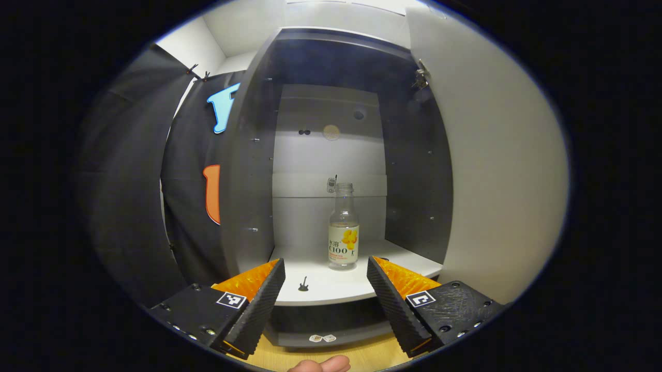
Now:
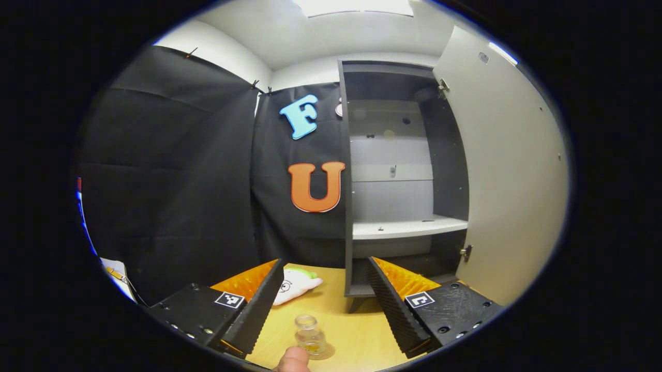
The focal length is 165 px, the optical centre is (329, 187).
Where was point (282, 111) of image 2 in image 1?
[210, 99]
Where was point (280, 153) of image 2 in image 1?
[196, 151]
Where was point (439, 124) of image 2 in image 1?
[406, 121]
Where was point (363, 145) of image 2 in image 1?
[293, 145]
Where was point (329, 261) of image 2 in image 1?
hidden
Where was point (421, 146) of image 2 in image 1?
[374, 150]
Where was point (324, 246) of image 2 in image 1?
hidden
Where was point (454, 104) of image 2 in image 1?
[437, 92]
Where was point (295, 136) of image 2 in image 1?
[216, 130]
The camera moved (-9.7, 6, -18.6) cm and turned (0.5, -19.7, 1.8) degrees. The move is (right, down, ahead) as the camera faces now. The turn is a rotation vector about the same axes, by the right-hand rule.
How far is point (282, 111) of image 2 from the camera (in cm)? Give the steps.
In image 1: (210, 99)
Lens distortion: too large to triangulate
Depth ≈ 94.6 cm
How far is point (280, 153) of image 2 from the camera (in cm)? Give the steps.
In image 1: (196, 151)
Lens distortion: too large to triangulate
Depth ≈ 89.1 cm
